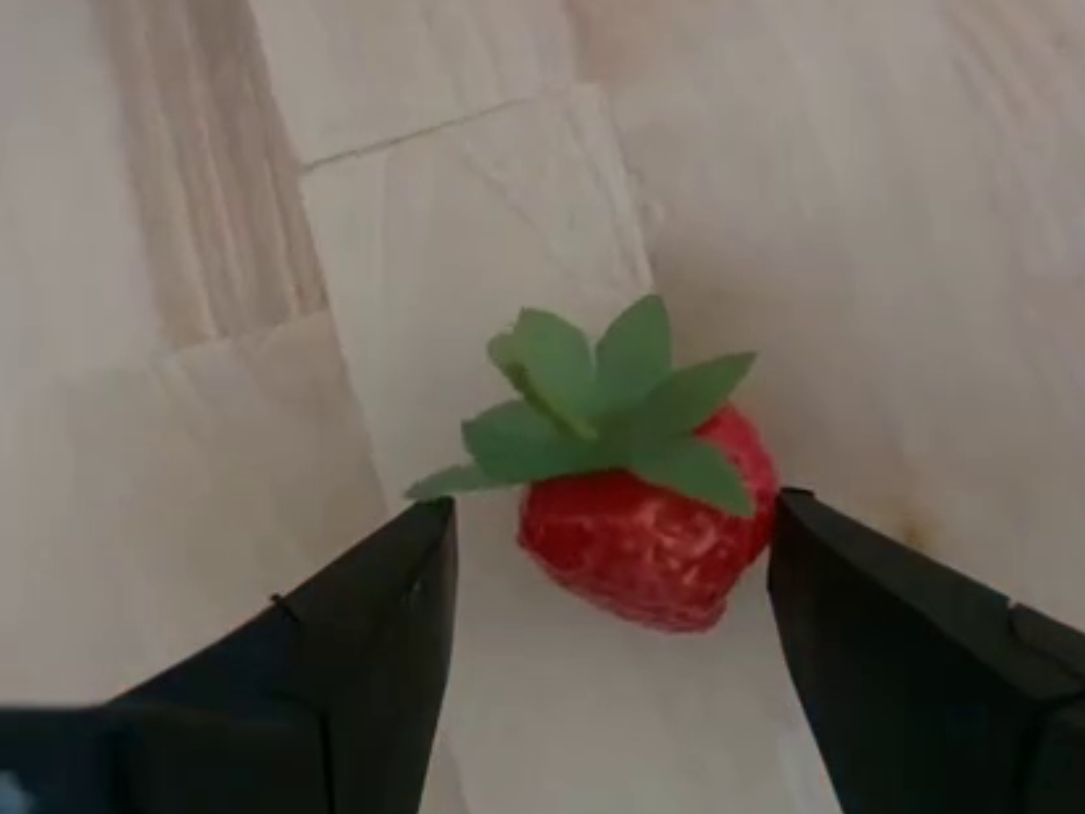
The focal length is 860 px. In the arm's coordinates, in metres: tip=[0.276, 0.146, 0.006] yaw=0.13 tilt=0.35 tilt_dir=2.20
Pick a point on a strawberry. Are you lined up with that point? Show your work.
Strawberry: pixel (638, 457)
Going straight down, the gripper lands at: (609, 527)
Offset right in the image ≈ 0.003 m
Offset up in the image ≈ 0.010 m
Image right, in the arm's axes = (cos(yaw), sin(yaw)) = (cos(0.13), sin(0.13)) = (0.992, 0.130)
Image up, in the arm's axes = (-sin(yaw), cos(yaw)) = (-0.130, 0.992)
Move = offset right × image right + offset up × image up = 0.003 × (0.992, 0.130) + 0.010 × (-0.130, 0.992) = (0.002, 0.010) m
Goal = tip + move = (0.276, 0.146) + (0.002, 0.010) = (0.278, 0.156) m
Length of the move = √(0.002² + 0.010²) = 0.010 m
Lined up (within 0.02 m)? 0.010 < 0.02, so yes
